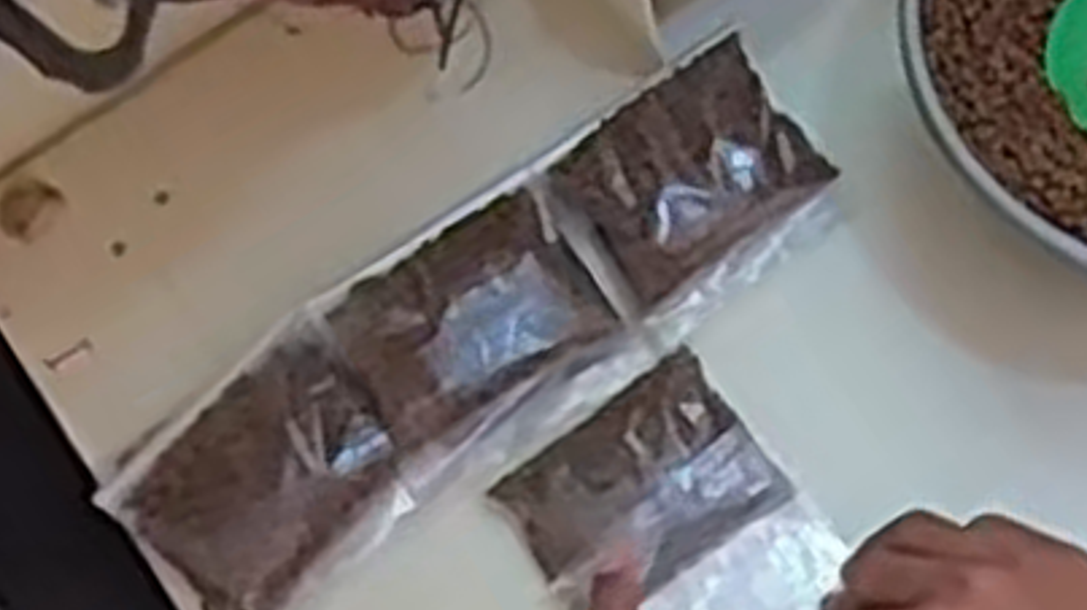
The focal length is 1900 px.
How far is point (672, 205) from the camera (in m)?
0.701
